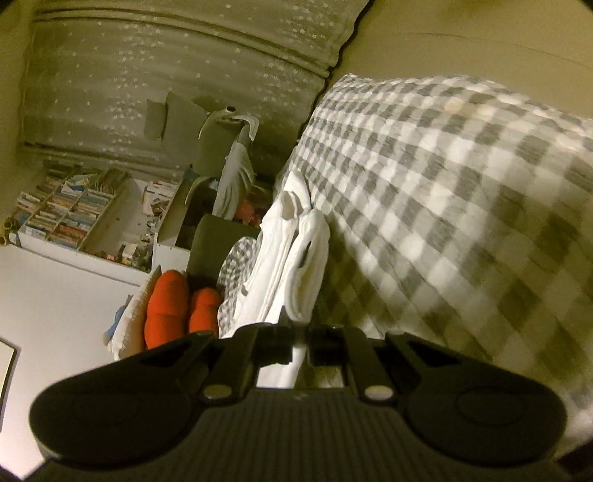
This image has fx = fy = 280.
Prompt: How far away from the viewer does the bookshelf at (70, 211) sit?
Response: 138.8 centimeters

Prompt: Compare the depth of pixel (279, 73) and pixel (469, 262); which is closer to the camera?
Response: pixel (469, 262)

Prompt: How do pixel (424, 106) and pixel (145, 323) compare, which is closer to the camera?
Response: pixel (424, 106)

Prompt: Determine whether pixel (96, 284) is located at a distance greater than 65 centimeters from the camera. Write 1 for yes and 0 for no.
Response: 1

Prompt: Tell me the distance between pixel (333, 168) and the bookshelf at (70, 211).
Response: 191.9 centimeters

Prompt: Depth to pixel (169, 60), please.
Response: 134.6 centimeters

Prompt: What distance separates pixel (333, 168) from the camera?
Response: 31.1 centimeters

